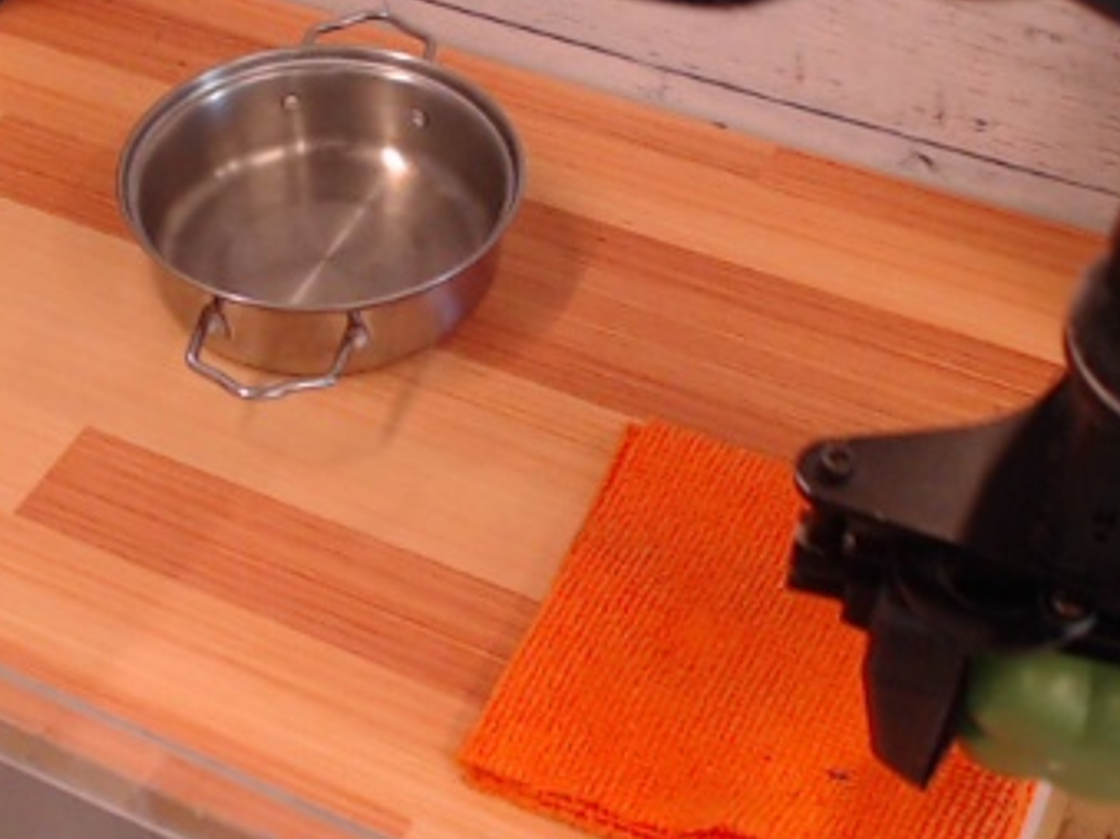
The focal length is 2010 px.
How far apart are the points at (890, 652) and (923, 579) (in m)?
0.013
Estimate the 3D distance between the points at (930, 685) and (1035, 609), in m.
0.021
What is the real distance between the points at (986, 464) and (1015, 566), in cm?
1.9
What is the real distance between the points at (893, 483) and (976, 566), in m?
0.024
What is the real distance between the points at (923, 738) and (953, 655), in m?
0.026
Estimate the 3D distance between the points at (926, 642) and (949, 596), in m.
0.008
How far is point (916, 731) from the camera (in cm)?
33.3
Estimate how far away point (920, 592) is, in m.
0.314
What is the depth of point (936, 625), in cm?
31.1
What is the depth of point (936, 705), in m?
0.325
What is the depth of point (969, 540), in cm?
30.2
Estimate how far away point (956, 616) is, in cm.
31.4
